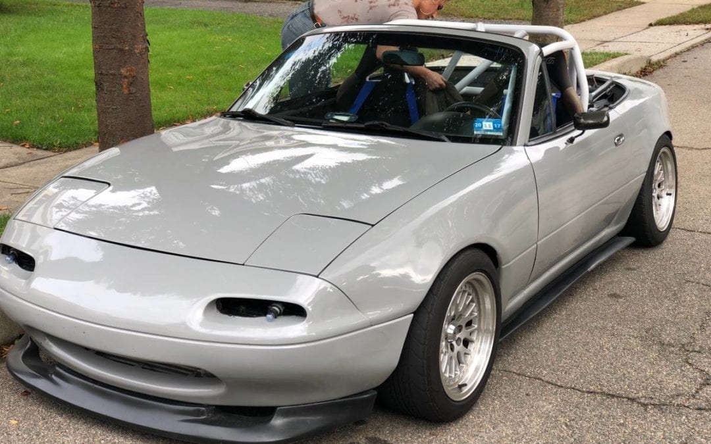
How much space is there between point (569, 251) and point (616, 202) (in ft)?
1.96

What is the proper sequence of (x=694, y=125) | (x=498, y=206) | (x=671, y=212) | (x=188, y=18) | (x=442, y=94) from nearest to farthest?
(x=498, y=206)
(x=442, y=94)
(x=671, y=212)
(x=694, y=125)
(x=188, y=18)

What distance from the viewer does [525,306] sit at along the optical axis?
397cm

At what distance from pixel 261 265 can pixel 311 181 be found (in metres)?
0.66

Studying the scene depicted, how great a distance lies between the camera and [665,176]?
5422 mm

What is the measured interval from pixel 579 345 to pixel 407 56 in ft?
5.42

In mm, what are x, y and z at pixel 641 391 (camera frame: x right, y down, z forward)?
(1201, 713, 3510)

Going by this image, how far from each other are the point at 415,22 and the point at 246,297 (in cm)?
236

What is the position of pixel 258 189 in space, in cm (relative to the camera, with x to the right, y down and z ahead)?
(-39, -13, 332)

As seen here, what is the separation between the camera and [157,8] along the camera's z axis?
17.0 m

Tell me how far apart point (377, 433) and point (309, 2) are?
13.1 ft

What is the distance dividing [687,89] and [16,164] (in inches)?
313

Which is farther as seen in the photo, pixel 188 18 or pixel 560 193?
pixel 188 18

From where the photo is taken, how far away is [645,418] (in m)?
3.29

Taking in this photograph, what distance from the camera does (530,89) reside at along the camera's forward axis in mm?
3988

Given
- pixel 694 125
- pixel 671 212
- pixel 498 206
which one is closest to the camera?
pixel 498 206

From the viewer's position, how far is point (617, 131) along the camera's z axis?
179 inches

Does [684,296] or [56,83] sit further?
[56,83]

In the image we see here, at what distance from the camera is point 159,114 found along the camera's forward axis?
8.34m

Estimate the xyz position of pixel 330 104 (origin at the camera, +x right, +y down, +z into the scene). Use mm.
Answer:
(-130, -599, 4273)

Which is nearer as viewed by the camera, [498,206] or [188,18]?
[498,206]

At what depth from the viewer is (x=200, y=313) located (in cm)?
271

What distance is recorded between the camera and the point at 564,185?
3.94 meters
